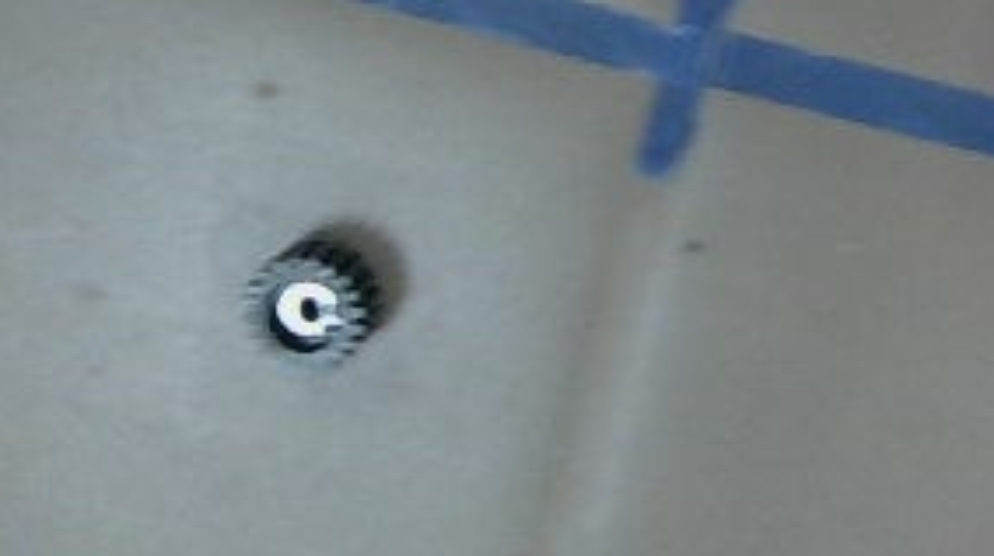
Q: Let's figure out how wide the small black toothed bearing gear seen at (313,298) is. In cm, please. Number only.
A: 2.2
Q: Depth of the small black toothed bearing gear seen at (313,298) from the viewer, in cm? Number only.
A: 28.7
